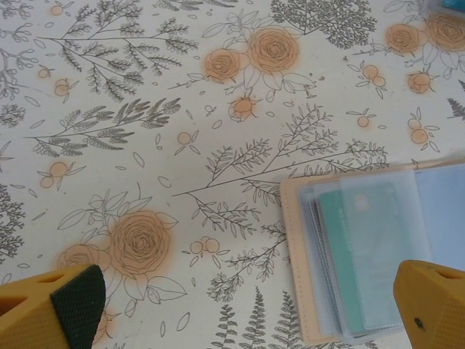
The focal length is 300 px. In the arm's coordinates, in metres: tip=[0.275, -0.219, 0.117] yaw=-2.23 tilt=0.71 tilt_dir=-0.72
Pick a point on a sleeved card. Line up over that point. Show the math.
Sleeved card: at (345, 258)
Spot straight below the gripper: (240, 261)
Offset right in the image ≈ 0.066 m
Offset up in the image ≈ 0.001 m
Image right, in the arm's axes = (cos(yaw), sin(yaw)) = (cos(-2.23), sin(-2.23)) = (-0.612, -0.790)
Image up, in the arm's axes = (-sin(yaw), cos(yaw)) = (0.790, -0.612)
Move = offset right · image right + offset up · image up = 0.066 · (-0.612, -0.790) + 0.001 · (0.790, -0.612) = (-0.040, -0.053) m
New position = tip + move = (0.275, -0.219) + (-0.040, -0.053) = (0.235, -0.272) m
Distance to move = √((-0.040)² + (-0.053)²) = 0.066 m
Lined up already (within 0.02 m)? 0.066 ≥ 0.02, so no
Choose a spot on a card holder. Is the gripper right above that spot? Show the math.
Card holder: at (295, 272)
Spot straight below the gripper: (240, 261)
Offset right in the image ≈ 0.035 m
Offset up in the image ≈ -0.007 m
Image right, in the arm's axes = (cos(yaw), sin(yaw)) = (cos(-2.23), sin(-2.23)) = (-0.612, -0.790)
Image up, in the arm's axes = (-sin(yaw), cos(yaw)) = (0.790, -0.612)
Move = offset right · image right + offset up · image up = 0.035 · (-0.612, -0.790) + (-0.007) · (0.790, -0.612) = (-0.027, -0.023) m
New position = tip + move = (0.275, -0.219) + (-0.027, -0.023) = (0.248, -0.242) m
Distance to move = √((-0.027)² + (-0.023)²) = 0.035 m
Lined up (within 0.02 m)? 0.035 ≥ 0.02, so no
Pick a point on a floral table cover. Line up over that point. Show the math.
Floral table cover: at (154, 96)
Spot straight below the gripper: (240, 261)
Offset right in the image ≈ -0.063 m
Offset up in the image ≈ 0.118 m
Image right, in the arm's axes = (cos(yaw), sin(yaw)) = (cos(-2.23), sin(-2.23)) = (-0.612, -0.790)
Image up, in the arm's axes = (-sin(yaw), cos(yaw)) = (0.790, -0.612)
Move = offset right · image right + offset up · image up = -0.063 · (-0.612, -0.790) + 0.118 · (0.790, -0.612) = (0.132, -0.022) m
New position = tip + move = (0.275, -0.219) + (0.132, -0.022) = (0.407, -0.241) m
Distance to move = √(0.132² + (-0.022)²) = 0.134 m
Lined up already (within 0.02 m)? 0.134 ≥ 0.02, so no
